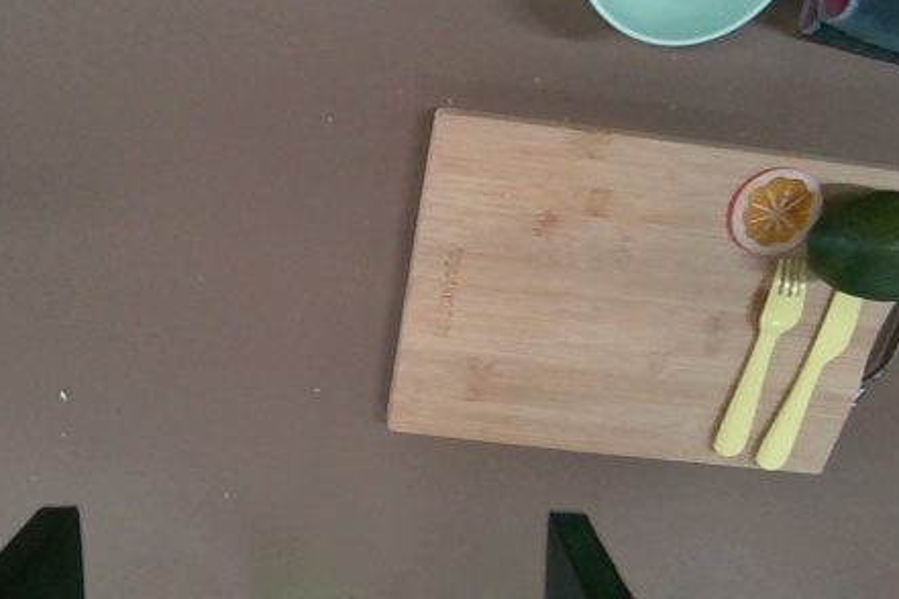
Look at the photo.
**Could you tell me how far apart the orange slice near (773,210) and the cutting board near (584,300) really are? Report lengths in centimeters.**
13 cm

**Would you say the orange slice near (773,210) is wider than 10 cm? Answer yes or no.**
no

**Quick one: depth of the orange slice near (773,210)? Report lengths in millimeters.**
494 mm

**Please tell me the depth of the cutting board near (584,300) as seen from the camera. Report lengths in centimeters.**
53 cm

